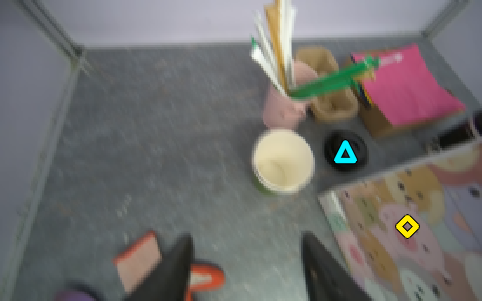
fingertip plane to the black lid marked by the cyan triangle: 0.256 metres
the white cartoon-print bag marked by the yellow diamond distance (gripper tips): 0.208 metres
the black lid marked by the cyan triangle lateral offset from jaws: 0.219 metres to the right
